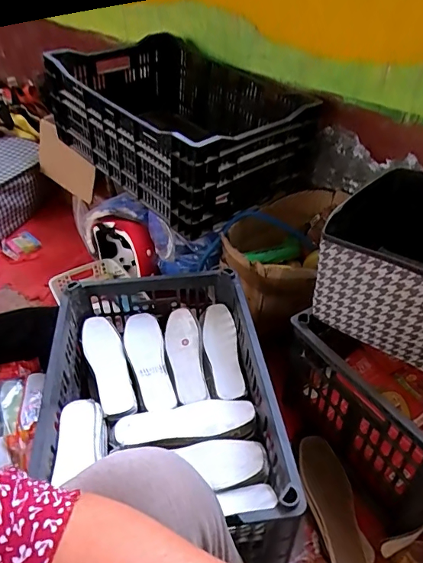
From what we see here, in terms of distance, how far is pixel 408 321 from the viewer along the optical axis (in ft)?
2.106

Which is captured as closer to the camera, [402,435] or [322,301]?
[402,435]

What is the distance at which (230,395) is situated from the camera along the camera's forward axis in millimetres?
769

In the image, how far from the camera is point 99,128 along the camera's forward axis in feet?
3.641

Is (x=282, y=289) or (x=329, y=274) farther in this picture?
(x=282, y=289)

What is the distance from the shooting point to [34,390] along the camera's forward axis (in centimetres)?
94.8

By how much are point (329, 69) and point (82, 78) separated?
2.032 ft

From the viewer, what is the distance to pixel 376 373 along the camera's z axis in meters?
0.934

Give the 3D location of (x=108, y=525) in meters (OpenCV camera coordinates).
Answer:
(-0.069, 0.163, 0.290)

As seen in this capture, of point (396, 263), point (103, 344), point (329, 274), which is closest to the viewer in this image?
point (396, 263)

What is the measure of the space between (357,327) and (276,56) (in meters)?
0.742

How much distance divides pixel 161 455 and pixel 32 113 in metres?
2.069

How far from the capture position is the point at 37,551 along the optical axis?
26.5cm

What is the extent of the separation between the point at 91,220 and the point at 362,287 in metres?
0.832

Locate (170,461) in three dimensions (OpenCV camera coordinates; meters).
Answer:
(-0.035, 0.154, 0.372)

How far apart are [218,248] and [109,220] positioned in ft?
1.182

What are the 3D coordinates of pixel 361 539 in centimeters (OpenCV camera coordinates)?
(25.4, 43.7, 73.4)

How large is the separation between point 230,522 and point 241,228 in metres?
0.642

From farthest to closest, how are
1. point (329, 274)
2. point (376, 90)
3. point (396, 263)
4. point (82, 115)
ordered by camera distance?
1. point (82, 115)
2. point (376, 90)
3. point (329, 274)
4. point (396, 263)

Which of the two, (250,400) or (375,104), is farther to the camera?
(375,104)

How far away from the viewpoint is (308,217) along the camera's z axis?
114.0 cm

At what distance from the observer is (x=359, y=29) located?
901 mm

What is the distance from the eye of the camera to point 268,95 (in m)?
1.145
